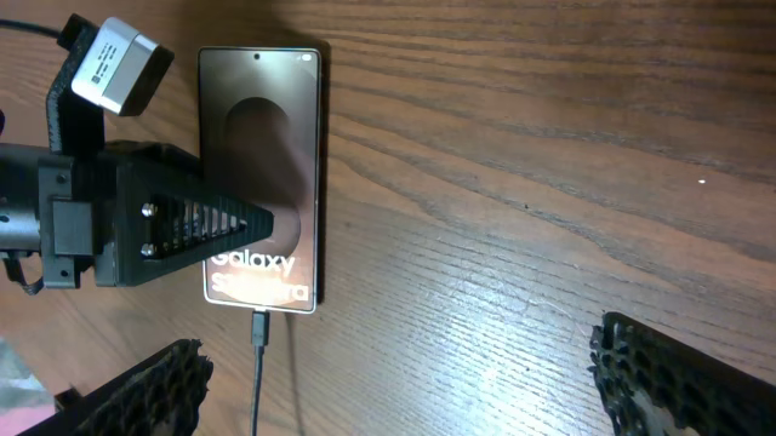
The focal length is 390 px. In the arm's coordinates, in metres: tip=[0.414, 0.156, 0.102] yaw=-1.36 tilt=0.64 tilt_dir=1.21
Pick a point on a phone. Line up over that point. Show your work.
Phone: pixel (260, 82)
Going straight down, the gripper lands at: (507, 271)
Error right in the picture ≈ -0.144 m
Error up in the picture ≈ 0.100 m
Picture right, in the arm's axes = (cos(yaw), sin(yaw)) = (cos(-1.36), sin(-1.36)) = (0.209, -0.978)
Picture up, in the arm's axes = (-sin(yaw), cos(yaw)) = (0.978, 0.209)
Move = error right × picture right + error up × picture up = -0.144 × (0.209, -0.978) + 0.100 × (0.978, 0.209) = (0.068, 0.162) m
Goal = tip + move = (0.414, 0.156) + (0.068, 0.162) = (0.482, 0.318) m
Length of the move = √(0.068² + 0.162²) = 0.176 m
Lined up to begin with (within 0.02 m)? 0.176 ≥ 0.02, so no
